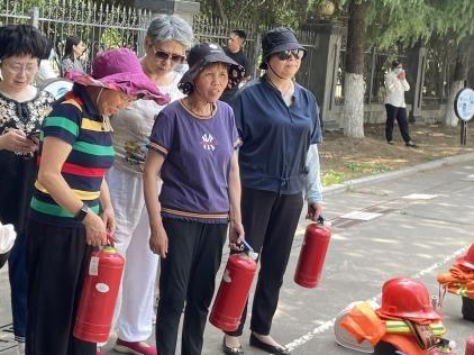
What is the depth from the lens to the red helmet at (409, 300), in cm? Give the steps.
Edge pixels: (378, 313), (439, 313)
Physical size across the line of sight ≈ 35.1 cm
Size in pixels = 439 - 378 = 61 px
Focal length ≈ 880 px
Distance from the camera = focal length × physical size / size in pixels = 880 × 35.1 / 61 = 506.4 cm
